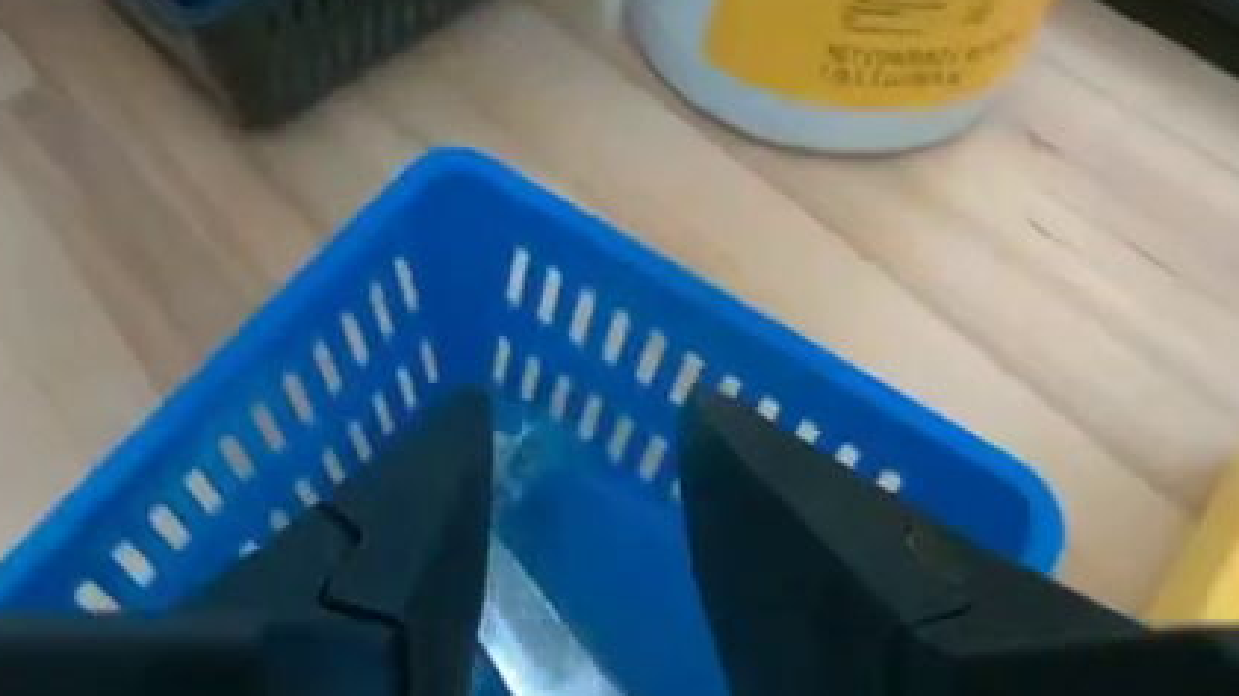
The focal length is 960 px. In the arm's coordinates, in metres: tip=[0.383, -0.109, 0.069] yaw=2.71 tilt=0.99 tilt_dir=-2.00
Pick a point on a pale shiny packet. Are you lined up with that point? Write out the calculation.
Pale shiny packet: pixel (553, 667)
Spot straight below the gripper: (573, 618)
Error right in the picture ~ -0.004 m
Error up in the picture ~ -0.012 m
Picture right, in the arm's axes = (cos(yaw), sin(yaw)) = (cos(2.71), sin(2.71)) = (-0.908, 0.418)
Picture up, in the arm's axes = (-sin(yaw), cos(yaw)) = (-0.418, -0.908)
Move = error right * picture right + error up * picture up = -0.004 * (-0.908, 0.418) + (-0.012) * (-0.418, -0.908) = (0.009, 0.009) m
New position = tip + move = (0.383, -0.109) + (0.009, 0.009) = (0.392, -0.100) m
Distance to move = sqrt(0.009**2 + 0.009**2) = 0.013 m
Lined up (within 0.02 m)? 0.013 < 0.02, so yes
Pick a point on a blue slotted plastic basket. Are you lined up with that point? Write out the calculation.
Blue slotted plastic basket: pixel (461, 204)
Spot straight below the gripper: (573, 618)
Error right in the picture ~ -0.020 m
Error up in the picture ~ 0.055 m
Picture right, in the arm's axes = (cos(yaw), sin(yaw)) = (cos(2.71), sin(2.71)) = (-0.908, 0.418)
Picture up, in the arm's axes = (-sin(yaw), cos(yaw)) = (-0.418, -0.908)
Move = error right * picture right + error up * picture up = -0.020 * (-0.908, 0.418) + 0.055 * (-0.418, -0.908) = (-0.005, -0.058) m
New position = tip + move = (0.383, -0.109) + (-0.005, -0.058) = (0.378, -0.167) m
Distance to move = sqrt((-0.005)**2 + (-0.058)**2) = 0.058 m
Lined up (within 0.02 m)? 0.058 >= 0.02, so no
